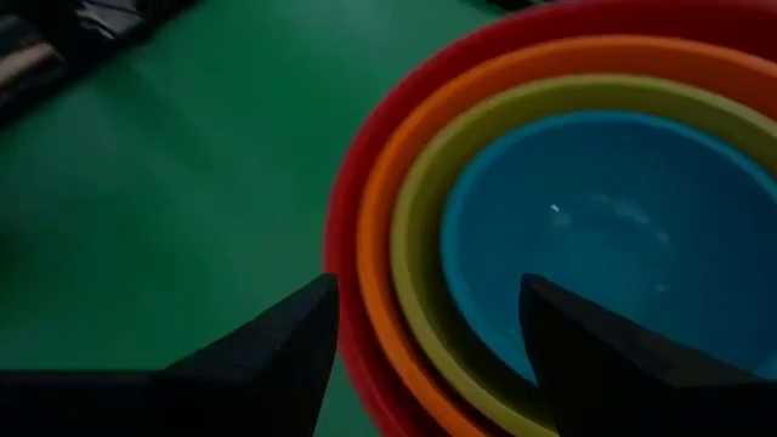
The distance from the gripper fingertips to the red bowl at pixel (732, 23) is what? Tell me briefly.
That's about 20.8 centimeters.
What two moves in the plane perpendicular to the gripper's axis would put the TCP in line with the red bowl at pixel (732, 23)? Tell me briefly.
Move the gripper 15.5 centimeters right and 7.8 centimeters up.
